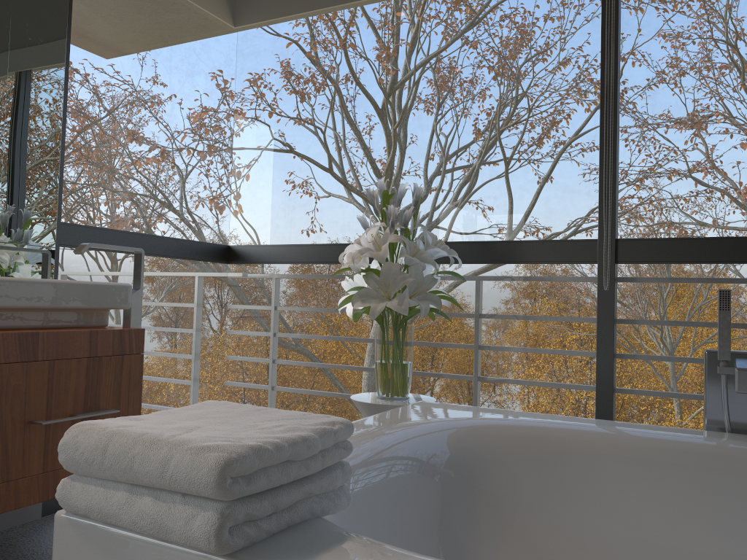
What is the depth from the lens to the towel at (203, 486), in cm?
96.1
